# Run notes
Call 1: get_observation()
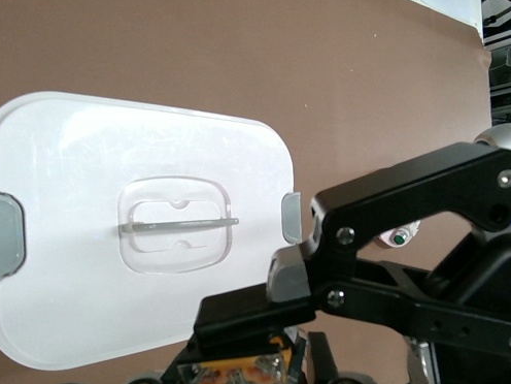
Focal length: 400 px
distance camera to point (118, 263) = 37.0 cm
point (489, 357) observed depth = 12.8 cm
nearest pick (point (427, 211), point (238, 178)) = Point (427, 211)
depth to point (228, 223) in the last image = 44.3 cm
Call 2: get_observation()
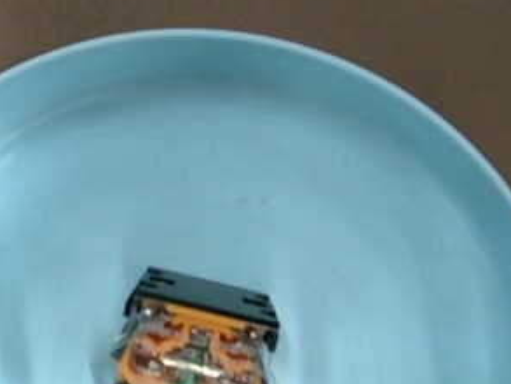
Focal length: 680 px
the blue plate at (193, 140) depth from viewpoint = 16.2 cm
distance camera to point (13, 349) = 16.7 cm
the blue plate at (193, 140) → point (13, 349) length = 7.1 cm
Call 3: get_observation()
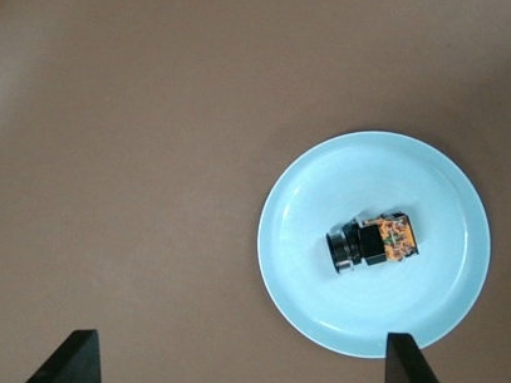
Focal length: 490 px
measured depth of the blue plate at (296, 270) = 41.4 cm
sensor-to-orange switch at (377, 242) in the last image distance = 37.6 cm
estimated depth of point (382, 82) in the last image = 39.6 cm
